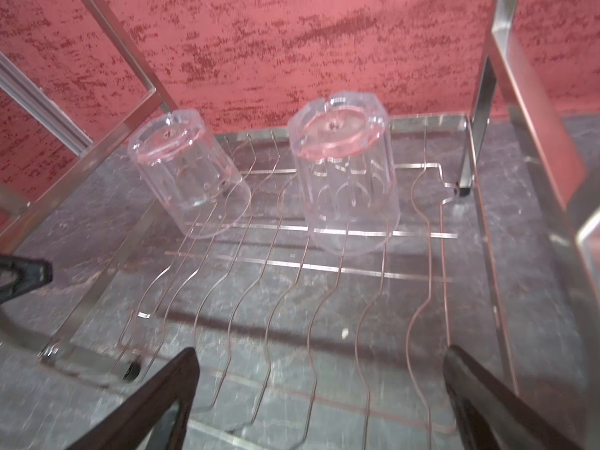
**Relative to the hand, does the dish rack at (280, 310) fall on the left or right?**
left

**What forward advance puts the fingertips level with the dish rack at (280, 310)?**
12.7 cm

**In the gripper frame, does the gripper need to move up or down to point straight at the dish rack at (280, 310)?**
down

